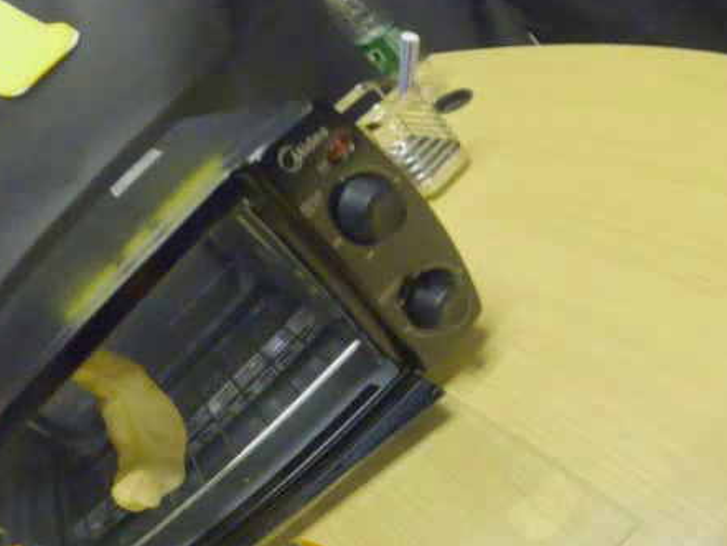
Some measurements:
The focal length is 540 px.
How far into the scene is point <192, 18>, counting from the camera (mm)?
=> Approximately 657 millimetres.
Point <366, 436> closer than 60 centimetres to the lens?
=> Yes.
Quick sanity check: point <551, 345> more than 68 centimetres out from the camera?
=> No.
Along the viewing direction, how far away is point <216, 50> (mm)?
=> 684 millimetres, roughly.
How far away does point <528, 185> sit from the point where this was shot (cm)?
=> Depth: 46.1 centimetres.
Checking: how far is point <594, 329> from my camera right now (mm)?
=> The depth is 327 millimetres.
